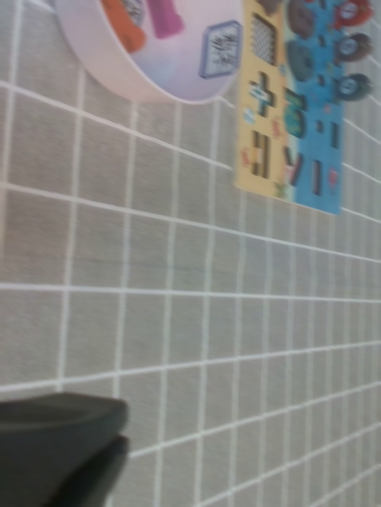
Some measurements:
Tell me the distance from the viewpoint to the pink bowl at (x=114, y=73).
0.264 meters from the camera.
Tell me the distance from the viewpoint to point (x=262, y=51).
Approximately 0.416 meters.
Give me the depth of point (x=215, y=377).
I'd say 0.353 meters.
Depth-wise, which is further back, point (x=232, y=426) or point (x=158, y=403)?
Point (x=232, y=426) is further away.
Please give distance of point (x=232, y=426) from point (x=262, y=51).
About 0.310 meters, straight-line.
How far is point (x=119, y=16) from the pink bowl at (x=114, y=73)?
That's roughly 0.043 meters.
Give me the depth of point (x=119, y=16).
0.282 meters, roughly.
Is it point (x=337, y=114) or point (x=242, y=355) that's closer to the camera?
Point (x=242, y=355), I think.
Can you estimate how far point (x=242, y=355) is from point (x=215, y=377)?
roughly 0.038 meters
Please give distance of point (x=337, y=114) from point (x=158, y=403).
Straight line: 0.365 meters.
